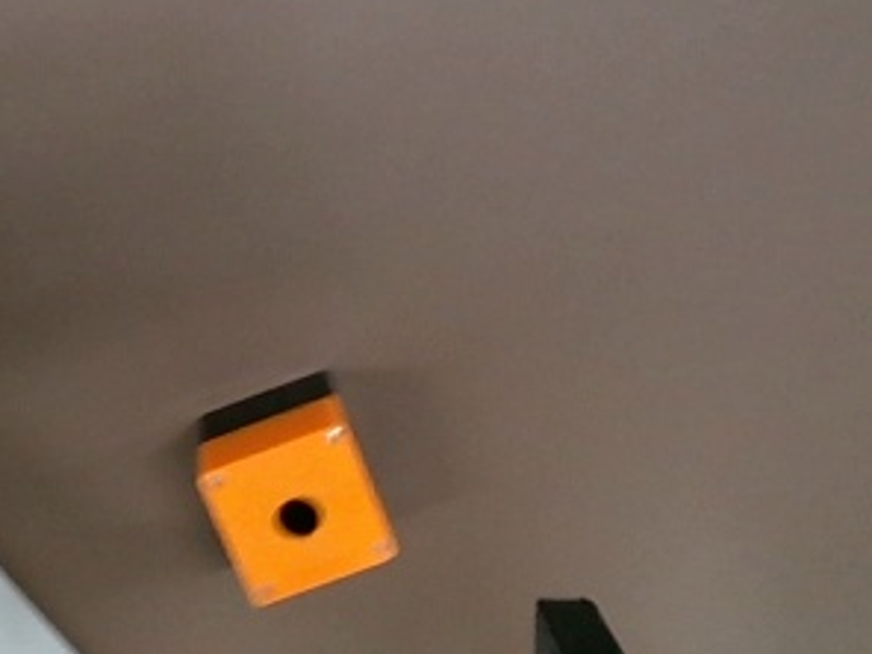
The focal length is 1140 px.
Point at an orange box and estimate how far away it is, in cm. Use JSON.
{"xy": [284, 478], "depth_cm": 53.7}
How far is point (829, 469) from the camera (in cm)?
62.4
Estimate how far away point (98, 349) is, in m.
0.581
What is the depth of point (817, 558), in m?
0.640
